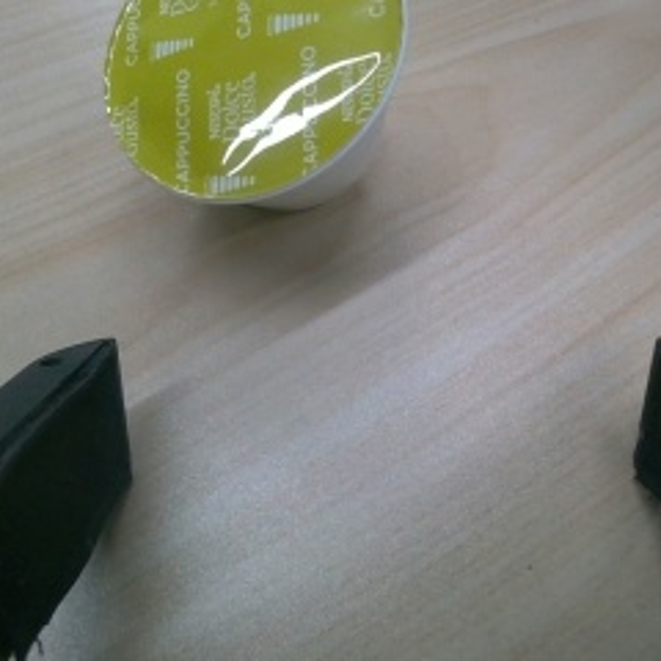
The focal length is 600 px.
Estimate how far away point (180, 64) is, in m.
0.102
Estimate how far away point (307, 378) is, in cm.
11.3
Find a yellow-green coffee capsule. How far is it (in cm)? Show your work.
Position in the image: (254, 95)
Edge pixels: (106, 104), (386, 104)
Apparent size = 386 - 106 = 280 px
Real size ≈ 4.9 cm
Distance from the camera = focal length · real size / apparent size = 600 · 4.9 / 280 = 10.5 cm
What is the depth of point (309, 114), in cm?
9.7
